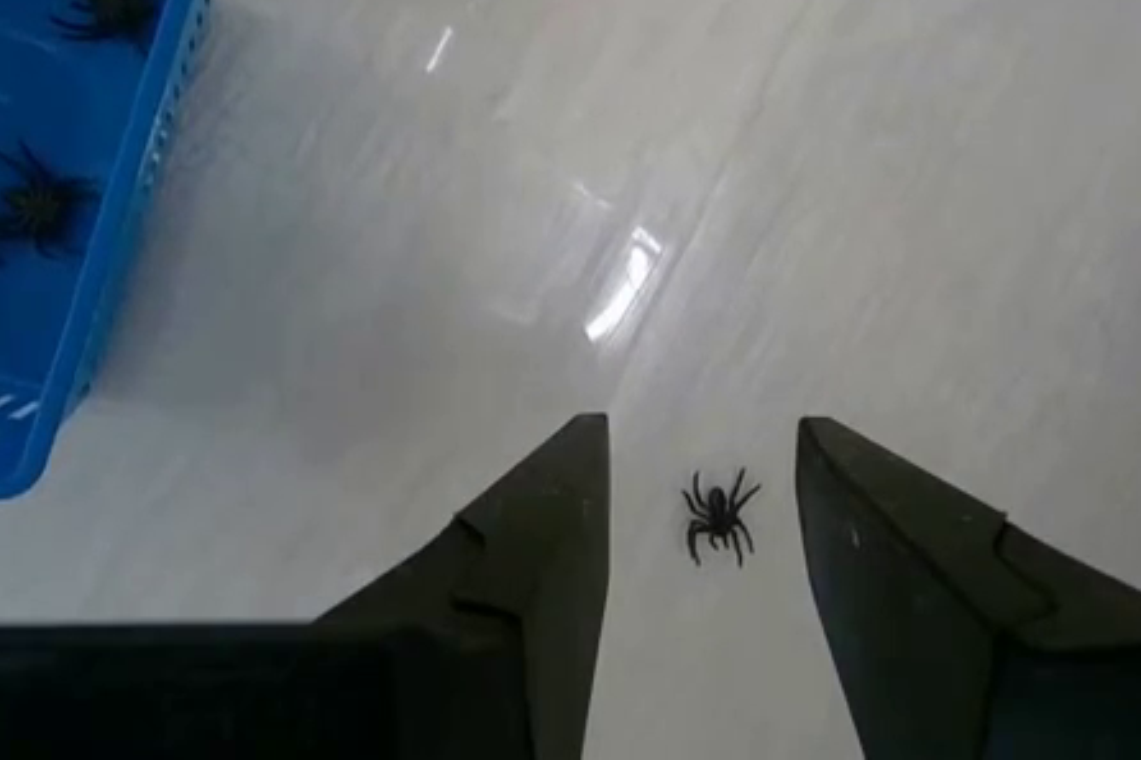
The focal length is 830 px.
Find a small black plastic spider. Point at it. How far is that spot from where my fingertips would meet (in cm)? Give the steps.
Where the fingertips would meet: pixel (708, 452), depth ~ 11.0 cm
Small black plastic spider: pixel (47, 198), depth ~ 22.9 cm
Forward = object depth - fingertip depth = 22.9 - 11.0 = 11.9 cm
Right of the fingertips ~ -17.3 cm
Down from the fingertips ~ -5.0 cm
Total distance = sqrt(forward**2 + right**2 + down**2) = sqrt(11.9**2 + (-17.3)**2 + (-5.0)**2) = 21.6 cm
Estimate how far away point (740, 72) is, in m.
0.282
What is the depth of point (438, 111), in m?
0.259
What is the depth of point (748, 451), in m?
0.285
